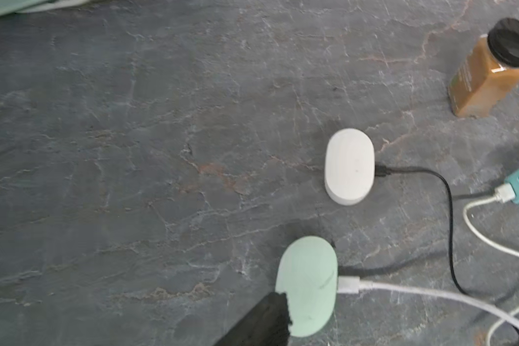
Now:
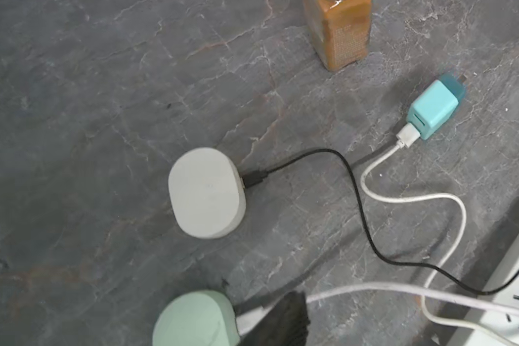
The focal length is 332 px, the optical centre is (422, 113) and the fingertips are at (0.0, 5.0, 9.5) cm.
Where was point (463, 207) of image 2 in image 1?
out of view
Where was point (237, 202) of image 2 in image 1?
[371, 183]
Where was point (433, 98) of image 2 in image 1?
out of view
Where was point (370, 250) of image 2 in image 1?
[449, 275]
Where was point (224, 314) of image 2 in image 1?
[336, 267]
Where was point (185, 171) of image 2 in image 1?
[342, 142]
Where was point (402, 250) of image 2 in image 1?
[474, 289]
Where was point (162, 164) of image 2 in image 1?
[317, 129]
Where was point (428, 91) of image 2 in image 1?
out of view
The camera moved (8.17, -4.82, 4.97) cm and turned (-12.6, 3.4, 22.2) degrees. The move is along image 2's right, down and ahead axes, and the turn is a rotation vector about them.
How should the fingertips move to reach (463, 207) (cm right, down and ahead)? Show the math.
Same point in image 1: out of view, so can't triangulate
Depth by eye ≈ 26.9 cm
Right of the camera ≈ 3.3 cm
Down from the camera ≈ 7.1 cm
From the fingertips = (right, down, depth) − fingertips = (3.3, 7.1, 26.9) − (0.0, 5.0, 9.5) = (3.3, 2.1, 17.4) cm
Would the fingertips close on that exact spot? no
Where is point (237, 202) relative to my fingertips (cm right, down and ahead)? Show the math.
Same point in image 1: (371, 183)
Lens distortion: small
With the camera's turn undone = (371, 183) rotated by (12.6, -3.4, -22.2) degrees = (369, 128)
Shift in x = 369 − 237 = 132 px
Pixels from centre = 369 − 422 = -53 px
Depth = (focal length × move right − pixels from centre × move ahead) ÷ shift = (332 × 8.17 − (-53) × 4.97) ÷ 132 = (2712.44 − (-263.41)) ÷ 132 = 2975.85 ÷ 132 = 22.5 cm
Right of the camera ≈ -12.5 cm
Down from the camera ≈ 5.6 cm
From the fingertips = (right, down, depth) − fingertips = (-12.5, 5.6, 22.5) − (0.0, 5.0, 9.5) = (-12.5, 0.6, 13.0) cm
Would the fingertips close on that exact spot? no
